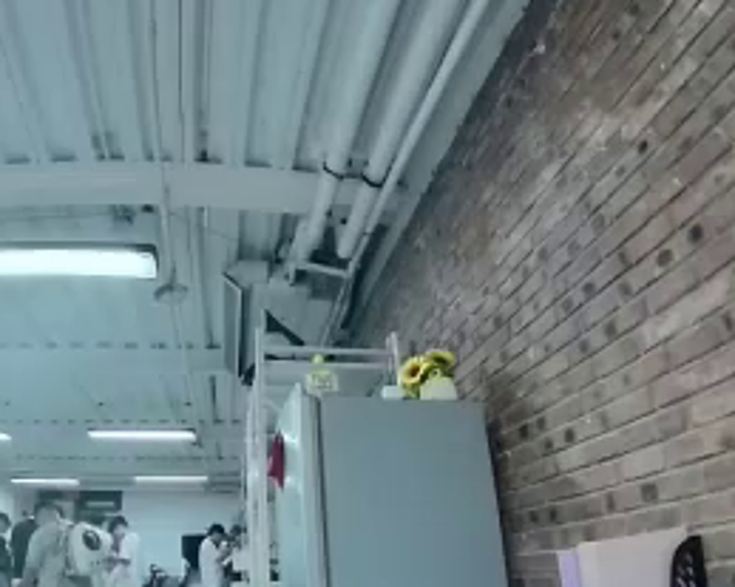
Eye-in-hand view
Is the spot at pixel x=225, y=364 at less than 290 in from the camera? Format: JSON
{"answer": true}

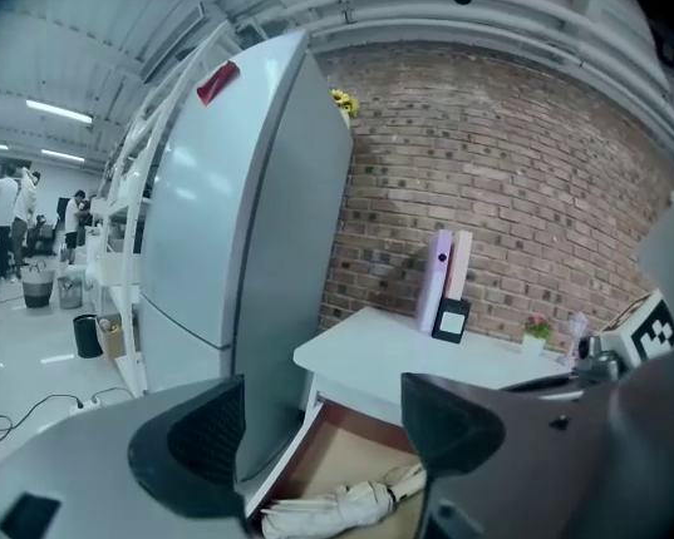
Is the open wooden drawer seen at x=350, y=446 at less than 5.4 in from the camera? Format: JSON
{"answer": false}

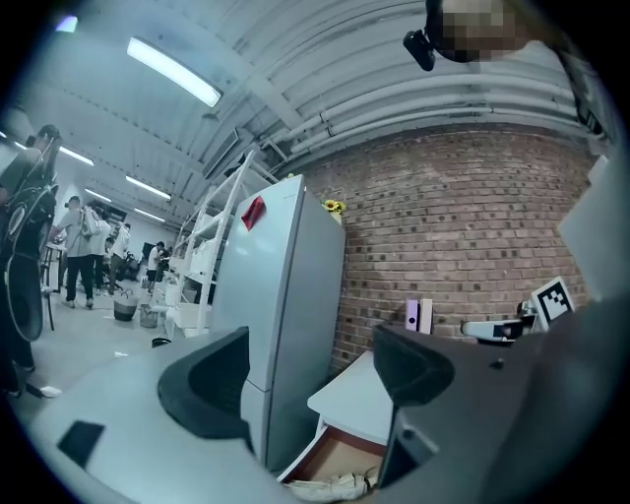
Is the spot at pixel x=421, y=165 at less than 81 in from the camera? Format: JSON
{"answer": true}

